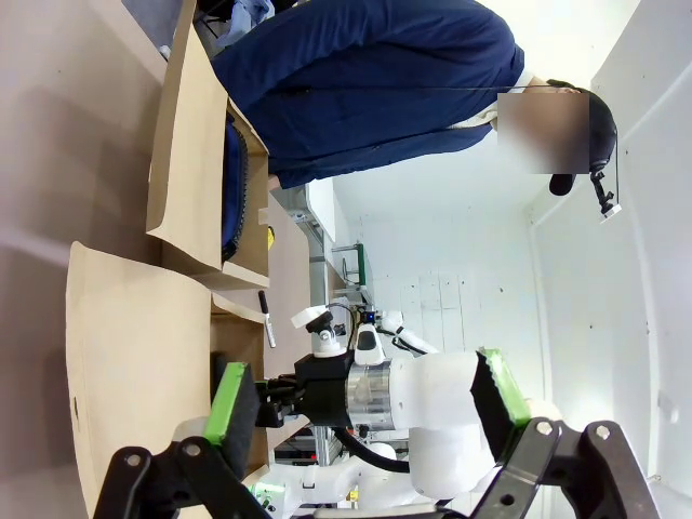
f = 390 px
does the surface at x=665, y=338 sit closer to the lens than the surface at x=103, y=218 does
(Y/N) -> N
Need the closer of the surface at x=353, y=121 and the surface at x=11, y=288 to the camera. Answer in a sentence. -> The nearer to the camera, of the surface at x=353, y=121 and the surface at x=11, y=288, is the surface at x=11, y=288.
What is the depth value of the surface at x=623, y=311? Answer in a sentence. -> Along the camera's viewing axis, the surface at x=623, y=311 is 253 centimeters out.
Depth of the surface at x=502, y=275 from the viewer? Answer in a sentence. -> From the viewpoint of this photo, the surface at x=502, y=275 is 398 centimeters away.
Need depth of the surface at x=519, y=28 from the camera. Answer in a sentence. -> From where the picture was taken, the surface at x=519, y=28 is about 215 centimeters away.
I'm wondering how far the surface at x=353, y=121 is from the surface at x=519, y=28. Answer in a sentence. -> The direct distance between the surface at x=519, y=28 and the surface at x=353, y=121 works out to 226 centimeters.
